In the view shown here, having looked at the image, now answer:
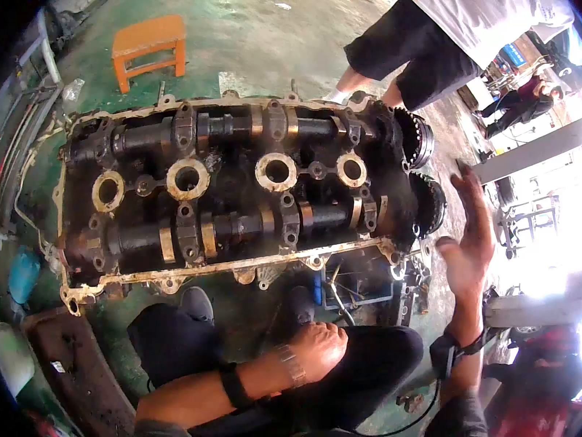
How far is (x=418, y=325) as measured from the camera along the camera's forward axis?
0.913 m

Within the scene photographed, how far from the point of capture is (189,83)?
74.5 cm

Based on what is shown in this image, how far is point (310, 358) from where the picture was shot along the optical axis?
246 mm

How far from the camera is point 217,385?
0.695 feet

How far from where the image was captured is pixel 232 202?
0.219 meters

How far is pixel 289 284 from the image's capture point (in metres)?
0.709

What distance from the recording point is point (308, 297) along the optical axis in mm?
733

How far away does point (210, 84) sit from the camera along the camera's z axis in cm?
78.7

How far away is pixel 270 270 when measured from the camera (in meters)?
0.691
